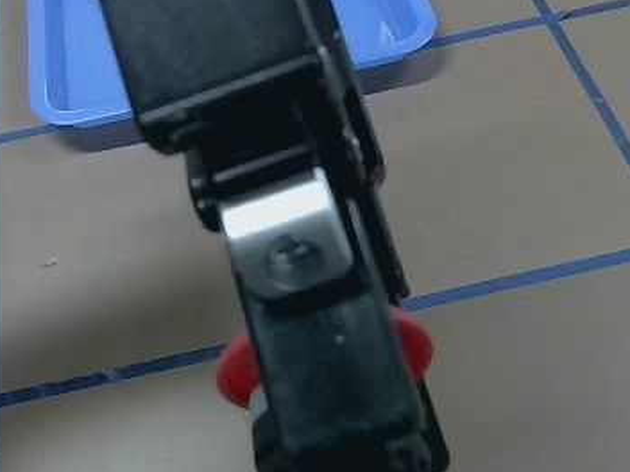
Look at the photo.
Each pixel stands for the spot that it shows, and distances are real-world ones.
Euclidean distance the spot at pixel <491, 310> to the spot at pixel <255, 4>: 44.8 cm.
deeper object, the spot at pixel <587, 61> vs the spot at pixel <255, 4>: The spot at pixel <587, 61>.
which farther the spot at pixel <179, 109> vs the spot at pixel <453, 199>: The spot at pixel <453, 199>.
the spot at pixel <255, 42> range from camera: 13.2 cm.
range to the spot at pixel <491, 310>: 55.3 cm.
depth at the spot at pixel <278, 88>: 13.4 cm.
